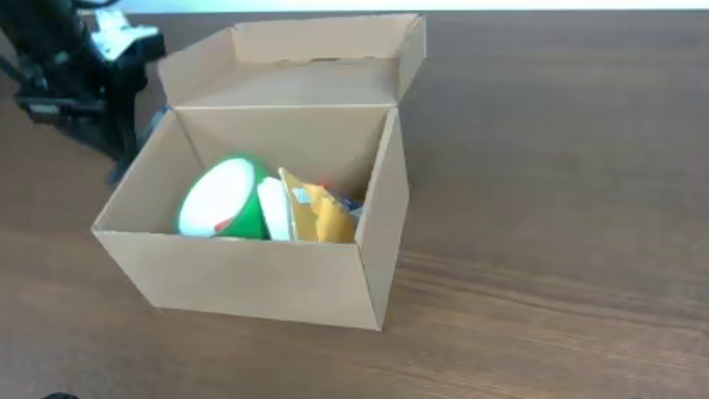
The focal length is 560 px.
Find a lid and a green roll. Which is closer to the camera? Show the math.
Lid: pixel (338, 60), depth: about 54.0 cm
Green roll: pixel (220, 210), depth: about 40.7 cm
Comparison: 40.7 < 54.0
Closer to the camera: green roll
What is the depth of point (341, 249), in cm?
32.9
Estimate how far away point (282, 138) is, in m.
0.463
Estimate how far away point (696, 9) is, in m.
0.602
